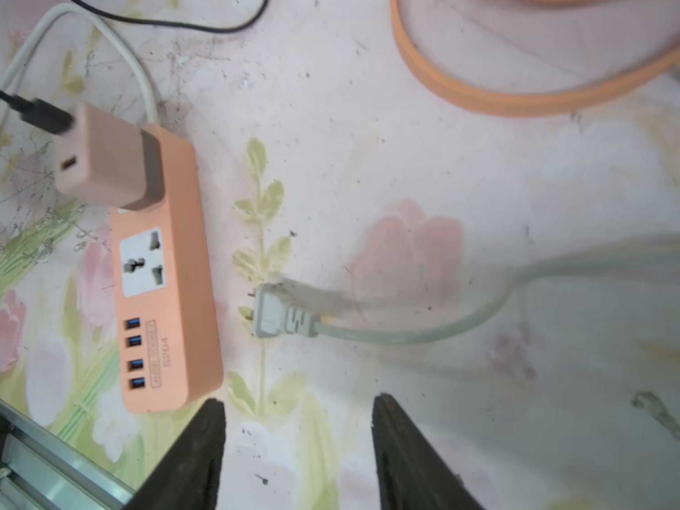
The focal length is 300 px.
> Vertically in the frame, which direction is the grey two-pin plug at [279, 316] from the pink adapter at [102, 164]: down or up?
down
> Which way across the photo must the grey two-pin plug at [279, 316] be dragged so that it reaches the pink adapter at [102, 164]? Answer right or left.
left
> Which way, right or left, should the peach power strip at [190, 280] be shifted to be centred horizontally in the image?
right
